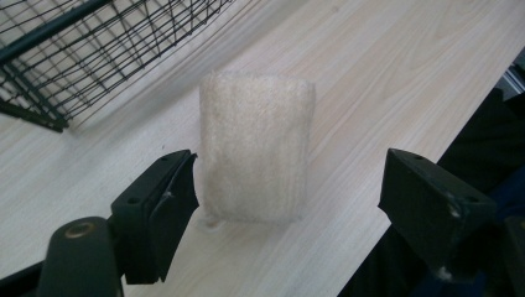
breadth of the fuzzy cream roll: 5.4cm
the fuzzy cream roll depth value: 12.9cm
